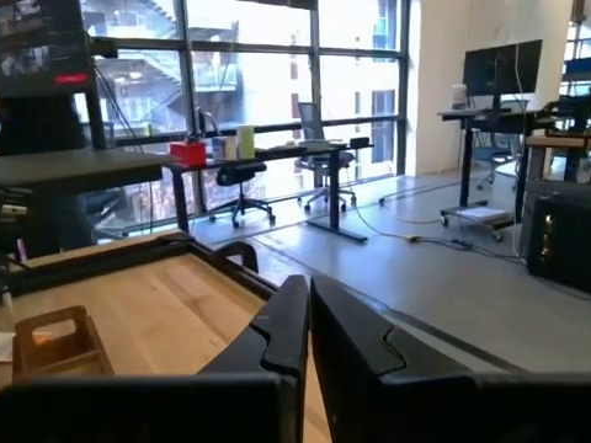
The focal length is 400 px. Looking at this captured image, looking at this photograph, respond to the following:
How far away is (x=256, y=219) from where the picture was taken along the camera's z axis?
13.143 feet

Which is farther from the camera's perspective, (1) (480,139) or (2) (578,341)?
(1) (480,139)

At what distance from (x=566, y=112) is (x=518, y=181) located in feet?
2.259

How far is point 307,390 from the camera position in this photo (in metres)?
0.394

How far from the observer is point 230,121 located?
4.038 meters

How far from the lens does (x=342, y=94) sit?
4.757m

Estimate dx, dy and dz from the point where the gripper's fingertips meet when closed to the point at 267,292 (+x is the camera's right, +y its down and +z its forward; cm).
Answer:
(-4.6, 8.3, 46.4)

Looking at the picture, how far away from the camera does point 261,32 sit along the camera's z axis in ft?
13.349

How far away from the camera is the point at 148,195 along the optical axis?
3428 mm

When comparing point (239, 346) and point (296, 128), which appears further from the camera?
point (296, 128)

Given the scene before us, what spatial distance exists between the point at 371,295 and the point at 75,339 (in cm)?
213.8

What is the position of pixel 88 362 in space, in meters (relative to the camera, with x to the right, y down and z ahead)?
(-0.202, 0.138, 0.376)

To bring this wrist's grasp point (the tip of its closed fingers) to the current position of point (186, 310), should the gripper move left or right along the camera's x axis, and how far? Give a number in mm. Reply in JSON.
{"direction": "left", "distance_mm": 160}

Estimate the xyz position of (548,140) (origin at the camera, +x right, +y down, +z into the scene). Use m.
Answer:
(1.550, -0.495, 2.517)

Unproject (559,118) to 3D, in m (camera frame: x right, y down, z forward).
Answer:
(1.737, -0.678, 2.704)

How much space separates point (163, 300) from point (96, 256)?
0.237 m

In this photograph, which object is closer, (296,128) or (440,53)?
(296,128)

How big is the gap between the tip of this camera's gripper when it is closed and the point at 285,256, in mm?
2969

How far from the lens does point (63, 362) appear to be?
0.364 m

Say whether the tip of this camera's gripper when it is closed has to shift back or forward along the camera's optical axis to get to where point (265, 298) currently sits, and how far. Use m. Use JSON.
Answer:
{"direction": "forward", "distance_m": 0.467}

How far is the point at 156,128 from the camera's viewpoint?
3.608 m

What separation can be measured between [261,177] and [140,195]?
1318mm

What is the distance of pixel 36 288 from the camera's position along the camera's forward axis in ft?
2.063

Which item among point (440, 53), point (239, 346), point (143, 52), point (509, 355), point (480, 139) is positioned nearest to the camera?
point (239, 346)

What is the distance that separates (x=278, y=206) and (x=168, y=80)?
168.5 centimetres

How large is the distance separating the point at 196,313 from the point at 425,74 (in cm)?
513.6

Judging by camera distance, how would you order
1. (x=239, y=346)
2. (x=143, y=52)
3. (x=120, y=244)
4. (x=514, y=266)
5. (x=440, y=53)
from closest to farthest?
(x=239, y=346), (x=120, y=244), (x=514, y=266), (x=143, y=52), (x=440, y=53)
